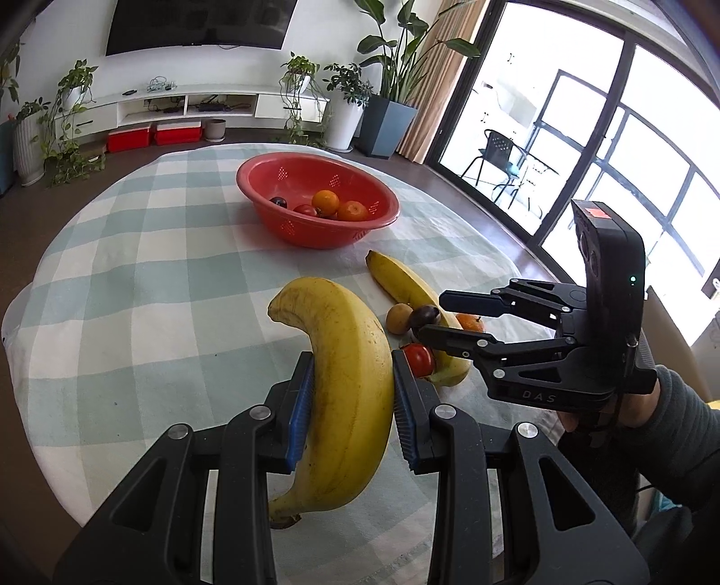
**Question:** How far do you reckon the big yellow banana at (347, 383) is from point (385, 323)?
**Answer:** About 16.5 centimetres apart.

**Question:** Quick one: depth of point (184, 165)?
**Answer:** Depth: 37.2 centimetres.

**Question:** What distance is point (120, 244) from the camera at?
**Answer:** About 21.6 centimetres.

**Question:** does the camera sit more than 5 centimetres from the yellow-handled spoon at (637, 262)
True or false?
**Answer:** I can't answer that: there isn't a yellow-handled spoon in the photo.

